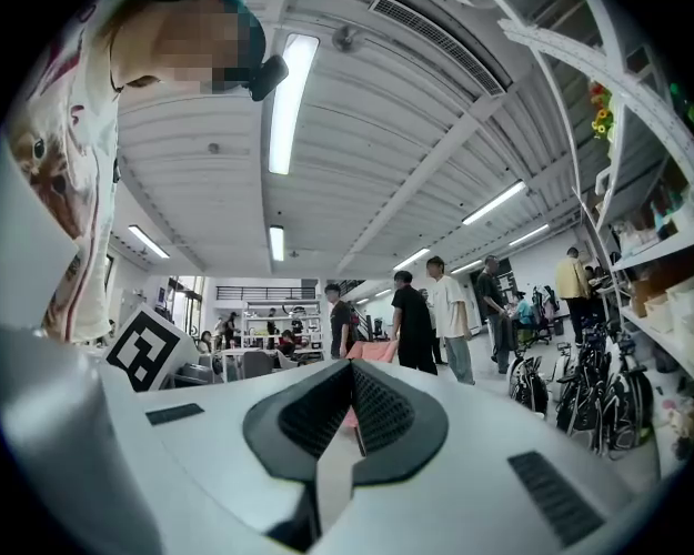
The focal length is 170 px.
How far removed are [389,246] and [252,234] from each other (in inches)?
123.50

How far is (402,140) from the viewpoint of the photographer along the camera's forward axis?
1.546 meters

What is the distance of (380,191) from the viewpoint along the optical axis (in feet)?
7.663

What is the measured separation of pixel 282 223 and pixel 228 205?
3.152ft

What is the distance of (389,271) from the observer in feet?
19.440

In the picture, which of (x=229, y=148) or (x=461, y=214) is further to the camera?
(x=461, y=214)

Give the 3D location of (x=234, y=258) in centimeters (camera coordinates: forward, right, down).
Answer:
(379.7, -282.1, -48.7)

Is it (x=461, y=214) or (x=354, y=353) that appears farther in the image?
(x=461, y=214)

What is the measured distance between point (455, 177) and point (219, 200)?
354.6 centimetres

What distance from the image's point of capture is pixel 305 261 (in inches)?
178.97

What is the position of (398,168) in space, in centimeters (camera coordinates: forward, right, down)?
(193.3, 66.4, -144.6)

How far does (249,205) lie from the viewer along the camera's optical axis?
228.2cm

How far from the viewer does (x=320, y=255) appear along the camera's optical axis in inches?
169.22

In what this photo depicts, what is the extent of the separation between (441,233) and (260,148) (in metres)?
3.916

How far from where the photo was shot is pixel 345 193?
234.4cm

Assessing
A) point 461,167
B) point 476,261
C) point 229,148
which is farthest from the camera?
point 476,261

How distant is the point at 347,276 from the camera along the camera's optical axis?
5.416m

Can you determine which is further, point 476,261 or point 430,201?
point 476,261

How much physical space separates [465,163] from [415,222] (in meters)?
1.513

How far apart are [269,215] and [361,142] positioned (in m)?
1.846

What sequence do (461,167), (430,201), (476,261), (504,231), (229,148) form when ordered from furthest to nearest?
(476,261) → (504,231) → (430,201) → (461,167) → (229,148)

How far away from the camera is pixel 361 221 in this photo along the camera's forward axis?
3049 mm

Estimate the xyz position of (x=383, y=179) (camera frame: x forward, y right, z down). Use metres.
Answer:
(2.119, 0.503, -1.373)
